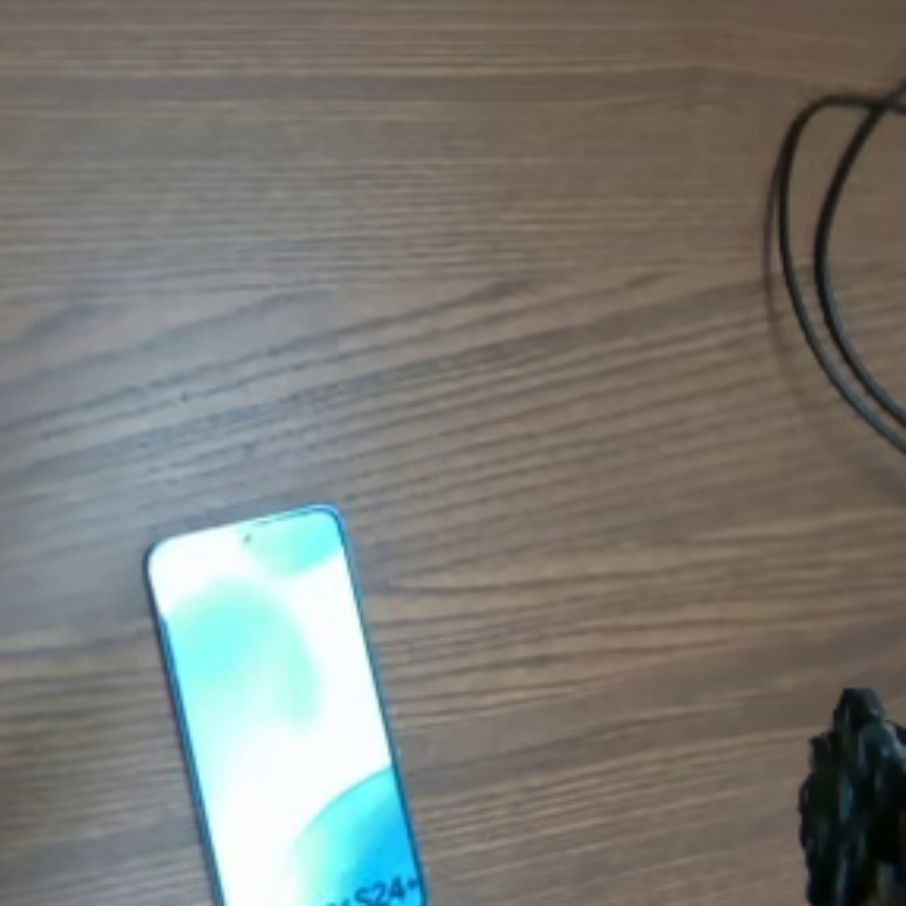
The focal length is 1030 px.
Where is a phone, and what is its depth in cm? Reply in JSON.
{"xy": [250, 582], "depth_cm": 38.0}
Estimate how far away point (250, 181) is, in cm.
41.7
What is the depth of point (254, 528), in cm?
38.3
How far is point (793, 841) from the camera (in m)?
0.443
